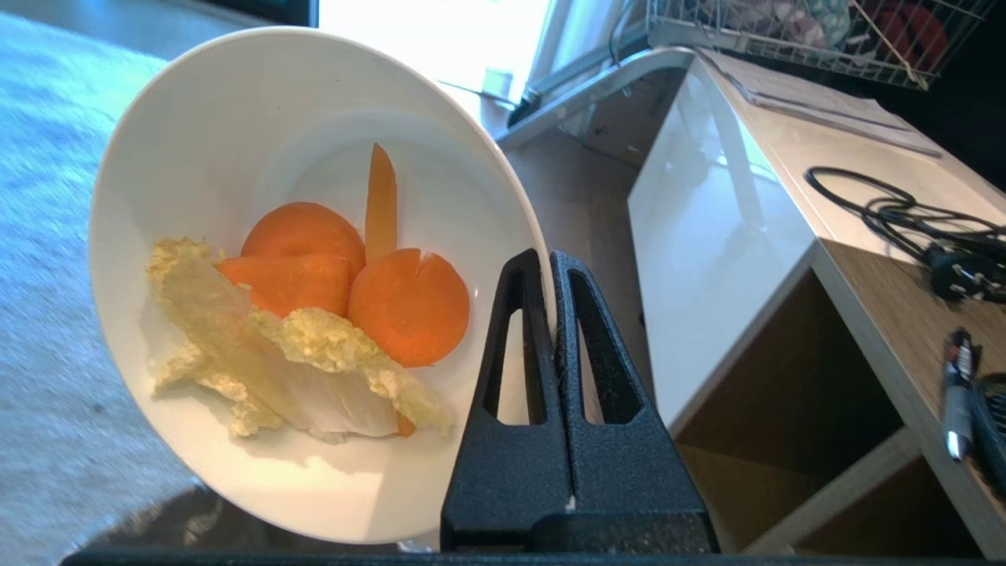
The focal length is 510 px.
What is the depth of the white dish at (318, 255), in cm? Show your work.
True span: about 12.3 cm
Edges: (192, 469), (424, 79)
Span in the image = sqrt((424 - 192)^2 + (469 - 79)^2) = 454 px
Depth = focal length * true span / span in the image = 510 * 12.3 / 454 = 13.8 cm
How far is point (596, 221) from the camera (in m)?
1.349
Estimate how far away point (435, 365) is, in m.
0.162
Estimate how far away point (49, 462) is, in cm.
53.1
